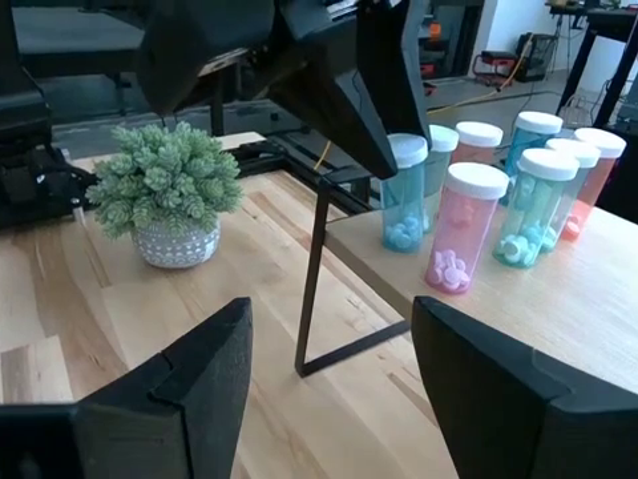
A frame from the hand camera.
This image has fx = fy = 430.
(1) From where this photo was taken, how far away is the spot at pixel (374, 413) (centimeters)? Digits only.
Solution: 32.9
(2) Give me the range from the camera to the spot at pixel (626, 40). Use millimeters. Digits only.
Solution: 2802
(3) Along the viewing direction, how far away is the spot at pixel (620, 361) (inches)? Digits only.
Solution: 7.6
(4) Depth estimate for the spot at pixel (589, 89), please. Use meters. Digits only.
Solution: 3.586
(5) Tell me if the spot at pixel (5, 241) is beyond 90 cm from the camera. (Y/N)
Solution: N
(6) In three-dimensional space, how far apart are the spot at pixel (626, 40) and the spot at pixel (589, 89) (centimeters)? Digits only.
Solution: 82.4
